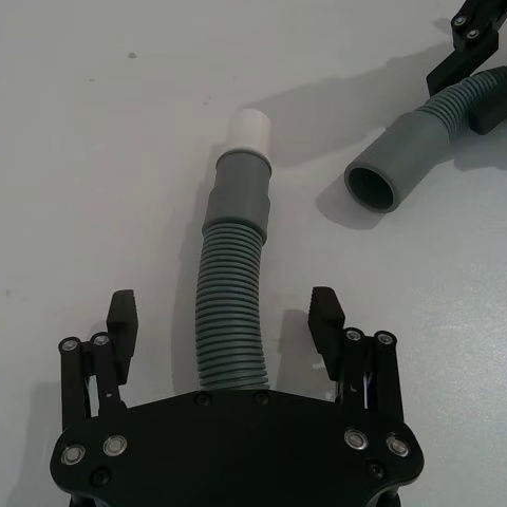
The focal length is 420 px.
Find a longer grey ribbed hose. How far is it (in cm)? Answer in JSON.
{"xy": [389, 169], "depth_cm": 14.7}
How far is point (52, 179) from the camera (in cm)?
16.3
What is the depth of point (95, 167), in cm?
16.8
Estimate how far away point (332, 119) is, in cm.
19.4
